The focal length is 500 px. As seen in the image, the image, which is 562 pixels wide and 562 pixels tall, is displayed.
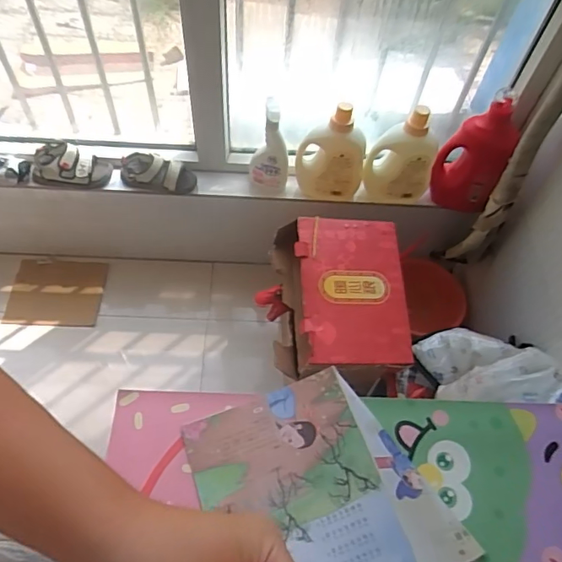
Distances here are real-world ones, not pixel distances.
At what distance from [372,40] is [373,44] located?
0.042 ft

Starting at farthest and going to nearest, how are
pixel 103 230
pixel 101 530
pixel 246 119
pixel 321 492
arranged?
pixel 103 230 > pixel 246 119 > pixel 321 492 > pixel 101 530

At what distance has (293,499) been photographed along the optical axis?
1.567 ft

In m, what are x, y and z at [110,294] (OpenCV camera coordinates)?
(-0.561, 0.046, 1.635)

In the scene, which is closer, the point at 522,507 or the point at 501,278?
the point at 522,507

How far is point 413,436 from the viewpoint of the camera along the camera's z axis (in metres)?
0.521

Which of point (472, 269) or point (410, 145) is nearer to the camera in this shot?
point (410, 145)

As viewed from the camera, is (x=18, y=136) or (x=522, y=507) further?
(x=18, y=136)

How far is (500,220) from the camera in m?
1.304

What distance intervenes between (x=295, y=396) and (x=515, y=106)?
100.9cm

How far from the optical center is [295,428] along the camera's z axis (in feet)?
1.657

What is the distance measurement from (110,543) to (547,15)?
1.288 metres

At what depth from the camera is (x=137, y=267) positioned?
1636 mm

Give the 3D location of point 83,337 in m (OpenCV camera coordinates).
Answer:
(-0.589, 0.170, 1.489)

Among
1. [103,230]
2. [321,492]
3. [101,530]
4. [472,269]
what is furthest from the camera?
[103,230]

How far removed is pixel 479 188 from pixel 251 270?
2.393 feet

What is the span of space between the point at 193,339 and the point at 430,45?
101.5 centimetres

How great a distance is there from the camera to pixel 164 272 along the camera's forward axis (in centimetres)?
164.5

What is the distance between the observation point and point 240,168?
1.410 meters

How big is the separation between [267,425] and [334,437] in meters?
0.068

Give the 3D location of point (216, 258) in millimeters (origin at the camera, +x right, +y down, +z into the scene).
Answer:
(-219, -76, 1689)

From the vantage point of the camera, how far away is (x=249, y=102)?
128.7 cm

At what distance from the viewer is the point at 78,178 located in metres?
1.325
